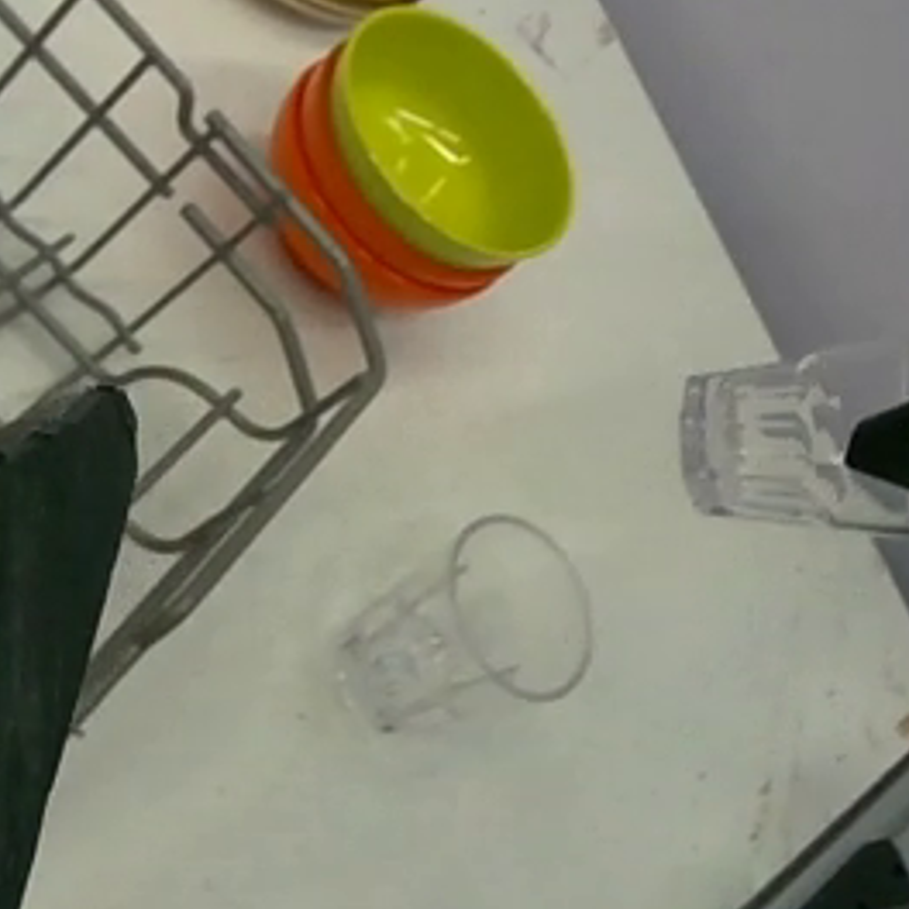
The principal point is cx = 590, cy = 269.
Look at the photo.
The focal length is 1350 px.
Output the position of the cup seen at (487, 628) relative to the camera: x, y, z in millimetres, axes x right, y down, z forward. (-40, 142, 529)
